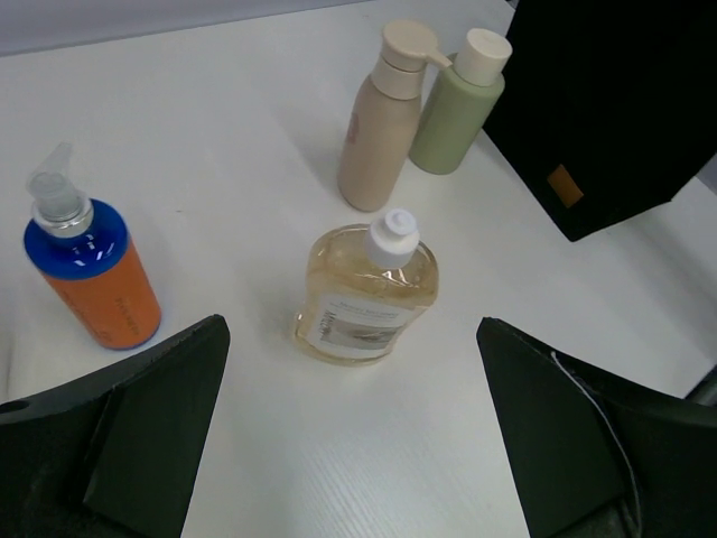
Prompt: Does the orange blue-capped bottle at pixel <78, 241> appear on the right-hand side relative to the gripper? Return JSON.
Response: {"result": false}

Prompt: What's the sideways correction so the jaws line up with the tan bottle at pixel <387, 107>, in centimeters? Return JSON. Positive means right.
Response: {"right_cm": 2}

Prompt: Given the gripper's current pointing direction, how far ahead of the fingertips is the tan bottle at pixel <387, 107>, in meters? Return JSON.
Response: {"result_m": 0.27}

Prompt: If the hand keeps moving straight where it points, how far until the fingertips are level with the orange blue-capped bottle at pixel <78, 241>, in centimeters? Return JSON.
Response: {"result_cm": 9}

